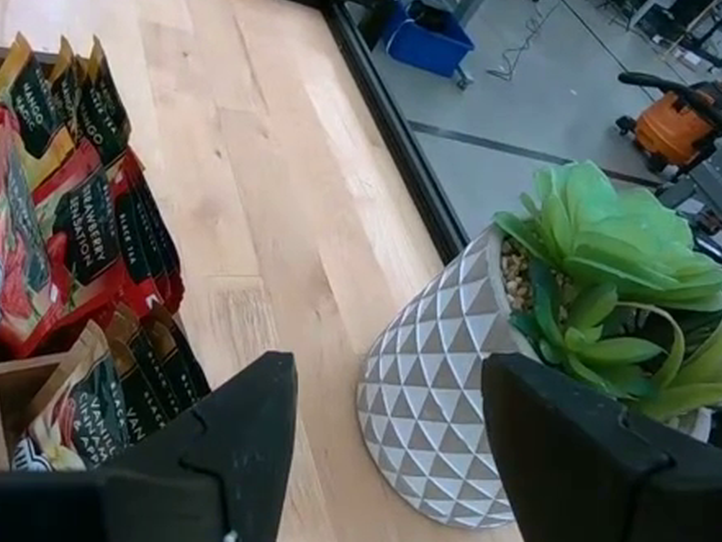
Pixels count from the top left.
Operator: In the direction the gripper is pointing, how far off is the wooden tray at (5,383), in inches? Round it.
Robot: 2
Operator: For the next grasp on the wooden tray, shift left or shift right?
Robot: left
